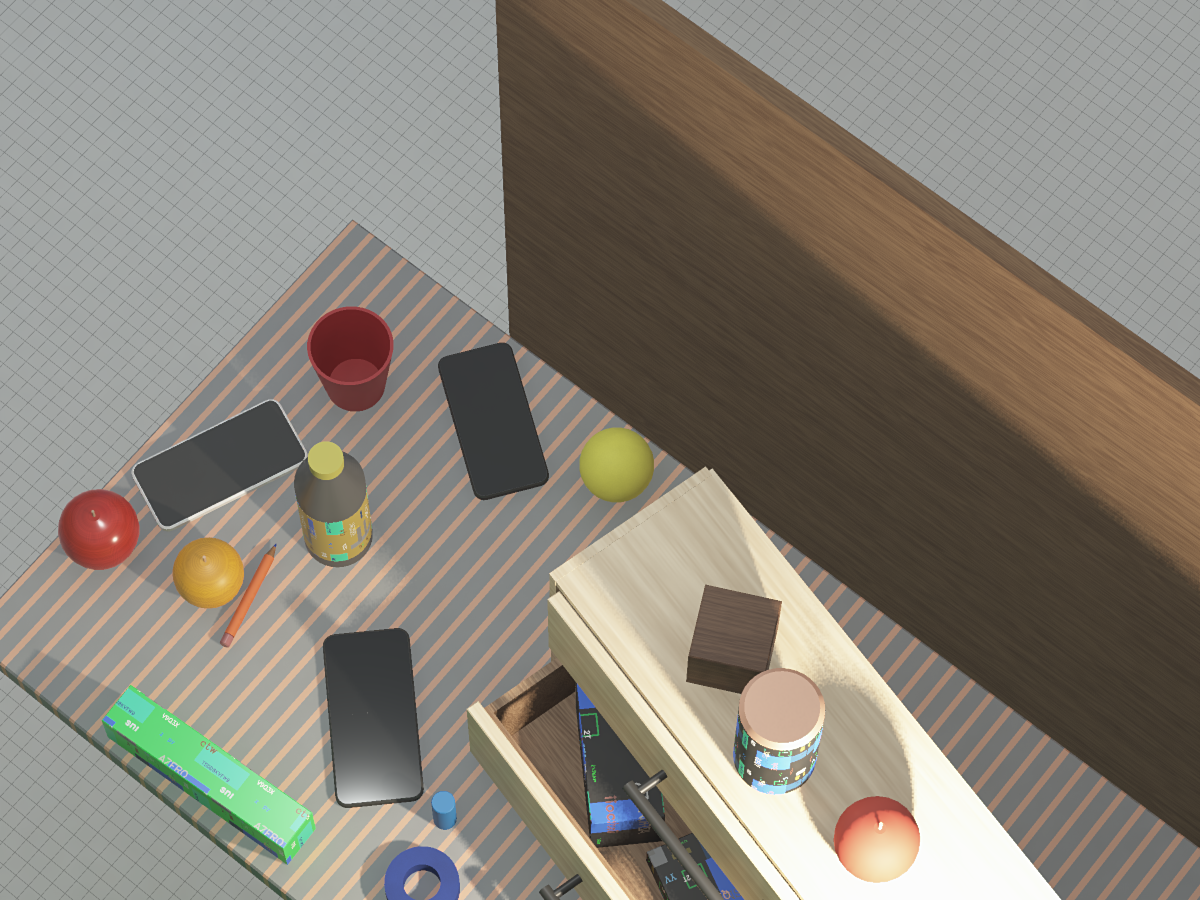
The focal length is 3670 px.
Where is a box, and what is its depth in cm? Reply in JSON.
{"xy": [209, 774], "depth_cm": 312.7}
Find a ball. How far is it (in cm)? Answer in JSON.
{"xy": [616, 464], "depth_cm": 322.2}
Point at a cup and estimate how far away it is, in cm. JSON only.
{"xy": [351, 356], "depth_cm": 332.2}
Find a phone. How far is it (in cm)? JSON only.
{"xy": [372, 718], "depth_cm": 318.9}
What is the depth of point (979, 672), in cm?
387.4
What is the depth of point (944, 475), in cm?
352.3
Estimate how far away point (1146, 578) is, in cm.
338.6
